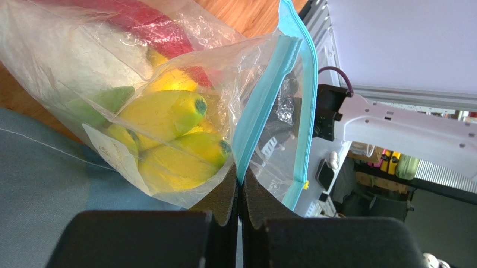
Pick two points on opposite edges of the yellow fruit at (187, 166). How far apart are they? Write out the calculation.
Actual size ≈ 3.3 cm
Opposite edges: (176, 139), (196, 186)
Apparent size = √((196 − 176)² + (186 − 139)²) = 51 px
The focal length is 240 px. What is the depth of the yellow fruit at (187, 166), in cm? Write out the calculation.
Depth = focal length × actual size / apparent size = 240 × 3.3 / 51 = 15.5 cm
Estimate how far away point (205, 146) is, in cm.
15.0
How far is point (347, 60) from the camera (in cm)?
69.3
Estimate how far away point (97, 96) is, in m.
0.170
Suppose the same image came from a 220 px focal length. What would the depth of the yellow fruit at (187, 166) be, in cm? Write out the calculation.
Depth = focal length × actual size / apparent size = 220 × 3.3 / 51 = 14.2 cm
